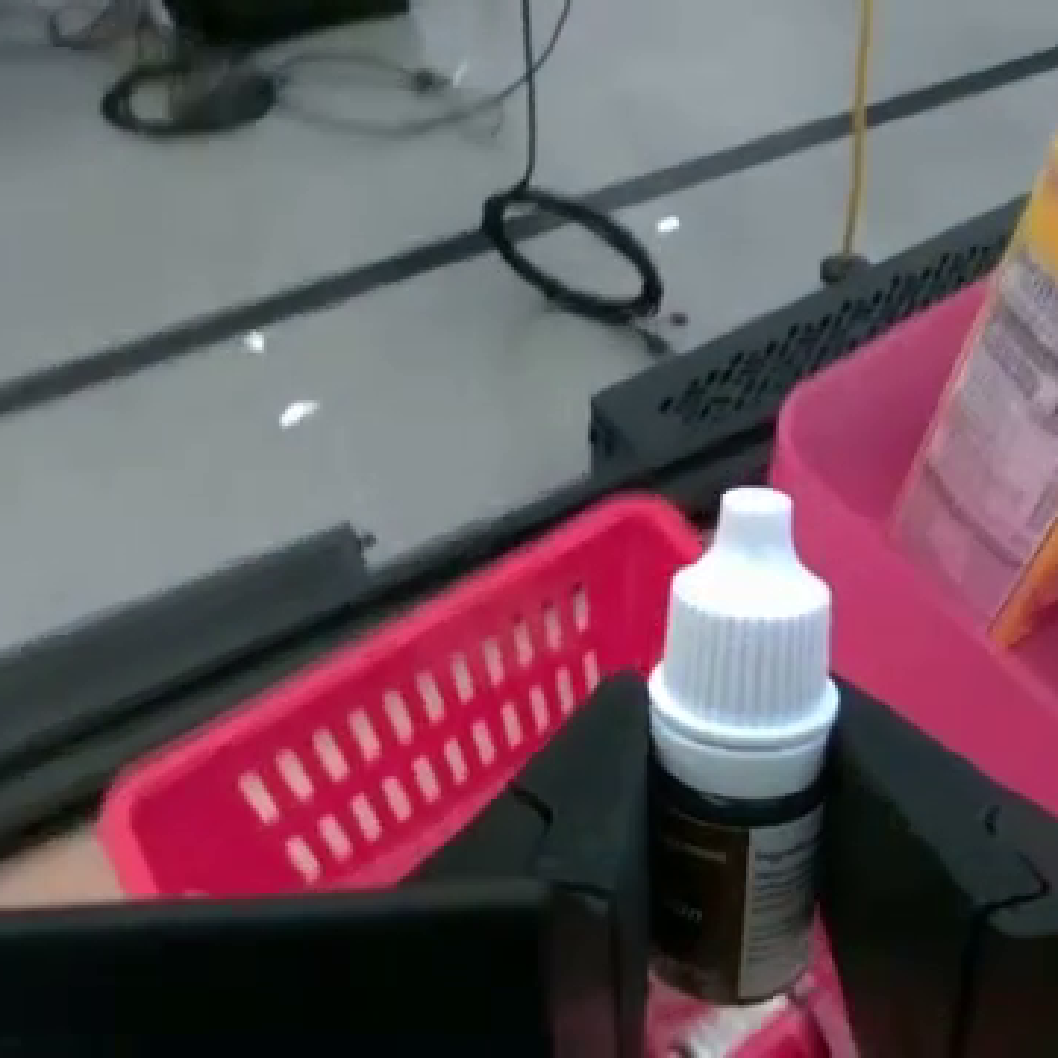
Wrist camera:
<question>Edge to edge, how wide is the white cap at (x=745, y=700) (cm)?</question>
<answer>about 1.5 centimetres</answer>
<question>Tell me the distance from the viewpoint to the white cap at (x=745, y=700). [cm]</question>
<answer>about 8.5 centimetres</answer>
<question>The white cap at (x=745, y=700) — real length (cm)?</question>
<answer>about 2.8 centimetres</answer>
